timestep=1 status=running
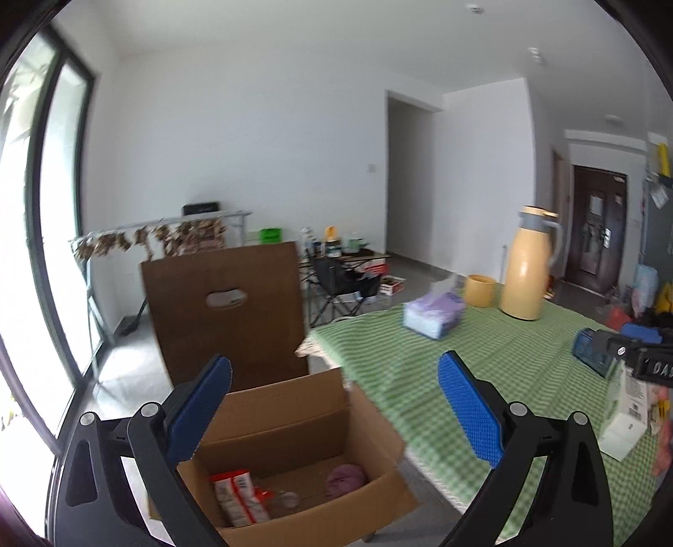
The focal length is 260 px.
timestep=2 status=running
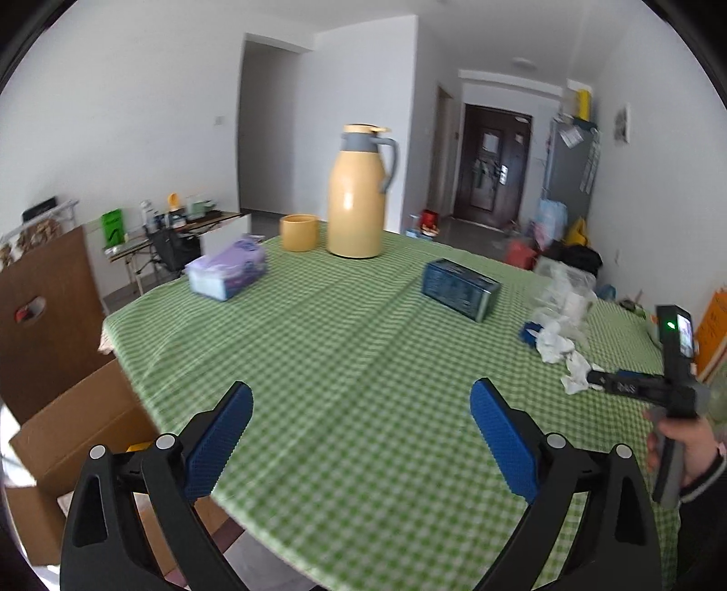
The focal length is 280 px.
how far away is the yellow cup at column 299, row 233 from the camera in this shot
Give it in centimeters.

about 64.4 centimetres

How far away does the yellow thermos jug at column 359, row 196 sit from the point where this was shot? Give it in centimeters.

about 57.0 centimetres

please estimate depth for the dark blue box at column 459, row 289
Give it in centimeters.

about 44.6 centimetres

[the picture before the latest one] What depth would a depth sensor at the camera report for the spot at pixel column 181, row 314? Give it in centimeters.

about 50.4 centimetres

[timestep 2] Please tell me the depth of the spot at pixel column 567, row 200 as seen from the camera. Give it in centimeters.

about 219.5 centimetres

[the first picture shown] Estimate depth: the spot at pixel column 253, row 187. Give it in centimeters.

about 214.5 centimetres

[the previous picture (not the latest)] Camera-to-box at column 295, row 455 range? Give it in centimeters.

about 40.6 centimetres

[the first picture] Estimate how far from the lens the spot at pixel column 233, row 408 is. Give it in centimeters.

about 36.1 centimetres

